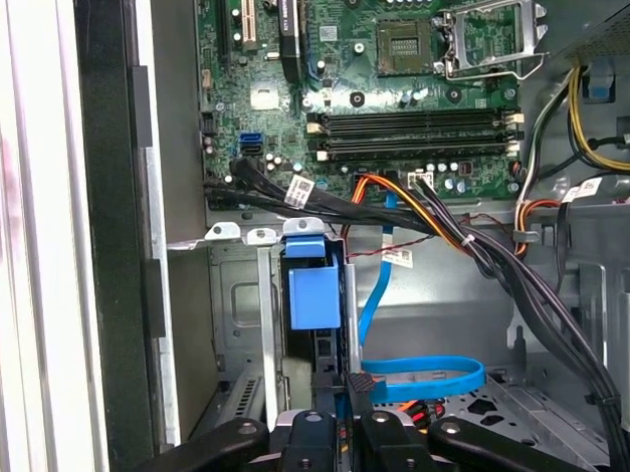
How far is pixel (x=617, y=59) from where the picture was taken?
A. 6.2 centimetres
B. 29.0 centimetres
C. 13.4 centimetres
B
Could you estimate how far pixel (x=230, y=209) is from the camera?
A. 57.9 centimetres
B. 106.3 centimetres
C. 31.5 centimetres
C
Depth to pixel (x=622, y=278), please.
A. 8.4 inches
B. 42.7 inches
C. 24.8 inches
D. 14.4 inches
A
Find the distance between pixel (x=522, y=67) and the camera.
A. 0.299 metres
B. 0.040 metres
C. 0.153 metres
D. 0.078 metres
A
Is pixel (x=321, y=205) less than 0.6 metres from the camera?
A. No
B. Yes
B
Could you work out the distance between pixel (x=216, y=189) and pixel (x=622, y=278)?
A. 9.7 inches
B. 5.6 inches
A
